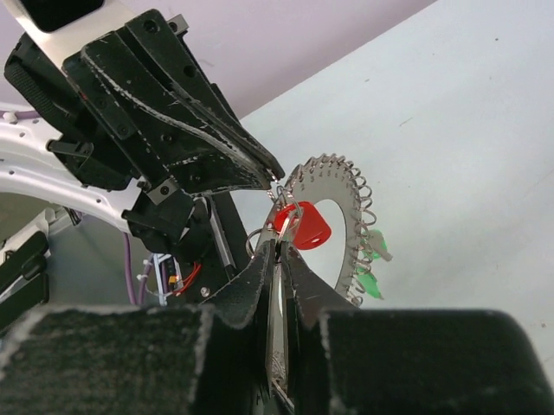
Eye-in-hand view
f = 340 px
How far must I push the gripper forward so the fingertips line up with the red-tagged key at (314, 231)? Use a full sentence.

Depth-wise, along the approach, the red-tagged key at (314, 231) lies in front of the fingers by 2.6 centimeters.

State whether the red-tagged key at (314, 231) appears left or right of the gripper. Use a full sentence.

To bring the tool in line with the red-tagged key at (314, 231), nudge it right.

